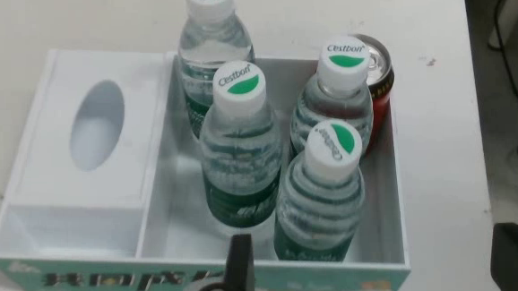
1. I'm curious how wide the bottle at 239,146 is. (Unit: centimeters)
5.7
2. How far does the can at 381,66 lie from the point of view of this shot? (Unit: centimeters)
42.9
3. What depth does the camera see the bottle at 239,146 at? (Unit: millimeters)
351
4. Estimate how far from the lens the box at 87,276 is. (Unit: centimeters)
40.4
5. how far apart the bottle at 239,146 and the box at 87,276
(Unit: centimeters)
15.8
